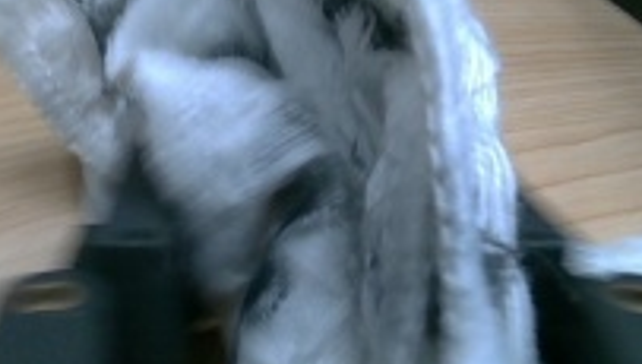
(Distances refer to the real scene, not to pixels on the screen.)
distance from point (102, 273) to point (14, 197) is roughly 2.0 inches
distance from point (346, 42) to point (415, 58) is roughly 0.5 inches
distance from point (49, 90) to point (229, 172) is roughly 1.3 inches
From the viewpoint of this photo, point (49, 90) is 3.7 inches away.
